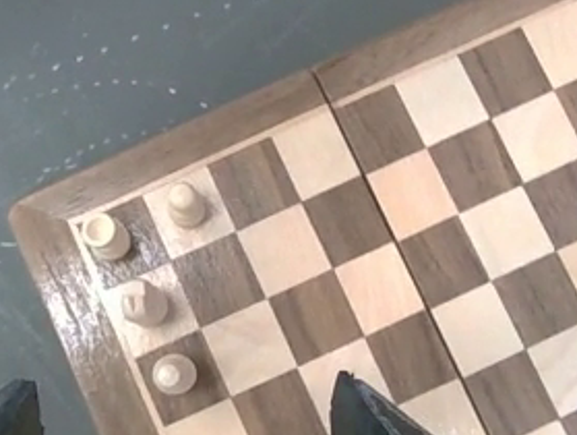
the surface at x=346, y=148 depth from viewpoint: 34.8 centimeters
the surface at x=50, y=417 depth from viewpoint: 34.4 centimeters
the surface at x=234, y=164 depth: 34.4 centimeters
depth at the surface at x=11, y=280: 35.4 centimeters
distance from camera to the surface at x=249, y=421: 32.4 centimeters
sensor-to-surface at x=27, y=92 distance: 37.1 centimeters
the surface at x=284, y=54 camera depth: 38.2 centimeters
